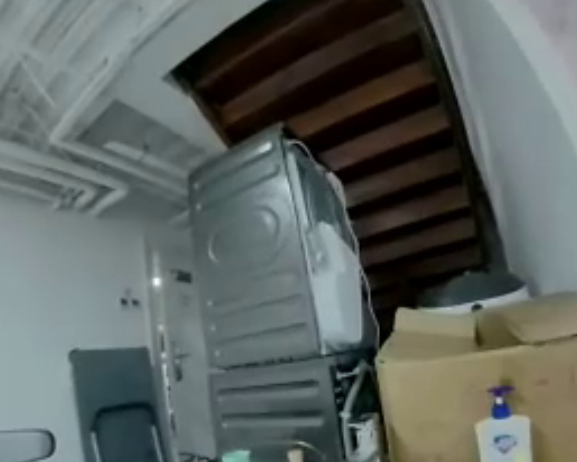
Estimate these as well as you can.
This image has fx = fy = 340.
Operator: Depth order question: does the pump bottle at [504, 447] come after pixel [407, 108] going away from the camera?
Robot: No.
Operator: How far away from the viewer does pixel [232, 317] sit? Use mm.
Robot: About 1146 millimetres.
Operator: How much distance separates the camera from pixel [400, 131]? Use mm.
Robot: About 1916 millimetres.
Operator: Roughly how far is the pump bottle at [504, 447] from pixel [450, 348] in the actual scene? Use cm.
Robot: About 40.4 centimetres.
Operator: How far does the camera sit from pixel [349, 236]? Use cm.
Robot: About 142.5 centimetres.
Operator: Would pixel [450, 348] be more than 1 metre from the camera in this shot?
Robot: No.
